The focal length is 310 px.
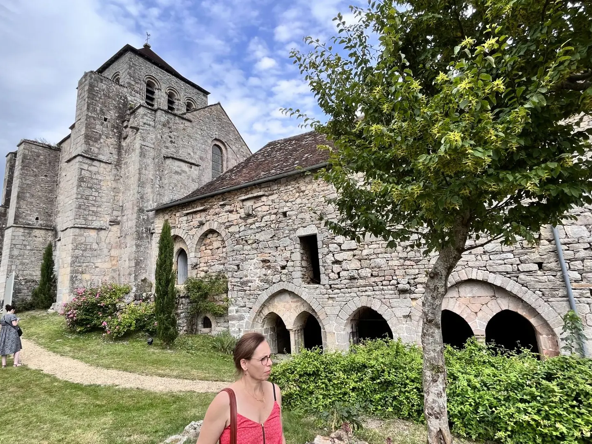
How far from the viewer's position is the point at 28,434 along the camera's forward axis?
393 centimetres

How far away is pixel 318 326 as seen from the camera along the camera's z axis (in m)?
11.1

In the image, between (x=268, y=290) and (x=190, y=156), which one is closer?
(x=268, y=290)

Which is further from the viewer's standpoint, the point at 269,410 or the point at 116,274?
the point at 116,274

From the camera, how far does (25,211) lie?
15318 millimetres

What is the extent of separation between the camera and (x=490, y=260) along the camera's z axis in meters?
6.84

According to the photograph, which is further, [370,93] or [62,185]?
[62,185]

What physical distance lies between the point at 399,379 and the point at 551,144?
11.0 feet

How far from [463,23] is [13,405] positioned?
838cm

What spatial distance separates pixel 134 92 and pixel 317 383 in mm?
17256

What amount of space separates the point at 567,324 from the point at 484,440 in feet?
11.9

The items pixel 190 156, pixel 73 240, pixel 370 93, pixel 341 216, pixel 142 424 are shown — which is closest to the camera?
pixel 370 93

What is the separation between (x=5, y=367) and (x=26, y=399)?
2.59 m

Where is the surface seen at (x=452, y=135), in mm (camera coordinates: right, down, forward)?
(1158, -641, 2366)

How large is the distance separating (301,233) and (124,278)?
8.43 metres

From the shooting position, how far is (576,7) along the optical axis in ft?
8.67

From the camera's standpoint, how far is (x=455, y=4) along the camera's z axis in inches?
134

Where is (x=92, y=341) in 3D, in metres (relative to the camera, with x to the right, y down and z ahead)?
(-6.39, 3.74, 9.51)

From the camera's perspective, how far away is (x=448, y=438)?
3.03m

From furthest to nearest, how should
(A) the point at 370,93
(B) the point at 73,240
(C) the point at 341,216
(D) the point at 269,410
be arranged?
(B) the point at 73,240 > (C) the point at 341,216 > (A) the point at 370,93 > (D) the point at 269,410

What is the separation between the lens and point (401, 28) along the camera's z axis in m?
3.57

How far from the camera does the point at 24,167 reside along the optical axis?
51.2ft

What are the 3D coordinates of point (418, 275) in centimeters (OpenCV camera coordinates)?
(283, 124, 738)
